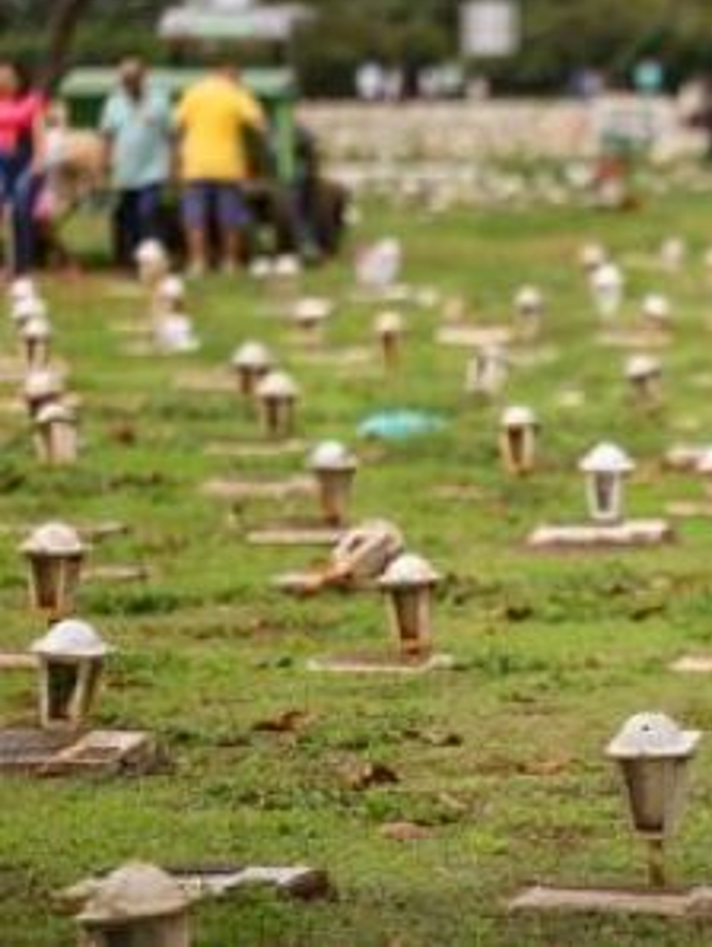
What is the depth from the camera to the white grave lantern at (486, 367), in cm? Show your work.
Edges: (487, 342), (487, 398)
Physical size across the line of sight ≈ 27.7 cm
Size in the image = 398 - 342 = 56 px
Focal length ≈ 3700 px
Distance from the camera = focal length * physical size / size in the image = 3700 * 27.7 / 56 = 1830.2 cm
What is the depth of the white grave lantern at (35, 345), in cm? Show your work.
Edges: (33, 317), (41, 366)
Physical size across the line of sight ≈ 24.1 cm
Size in the image = sqrt((41 - 33)^2 + (366 - 317)^2) = 50 px
Distance from the camera = focal length * physical size / size in the image = 3700 * 24.1 / 50 = 1783.4 cm
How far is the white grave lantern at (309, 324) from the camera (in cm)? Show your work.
Edges: (311, 296), (311, 346)
Physical size across the line of sight ≈ 28.9 cm
Size in the image = 346 - 296 = 50 px
Distance from the camera = focal length * physical size / size in the image = 3700 * 28.9 / 50 = 2138.6 cm
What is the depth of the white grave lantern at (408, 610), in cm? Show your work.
Edges: (396, 555), (429, 656)
Physical size across the line of sight ≈ 30.5 cm
Size in the image = sqrt((429 - 396)^2 + (656 - 555)^2) = 106 px
Distance from the camera = focal length * physical size / size in the image = 3700 * 30.5 / 106 = 1064.6 cm
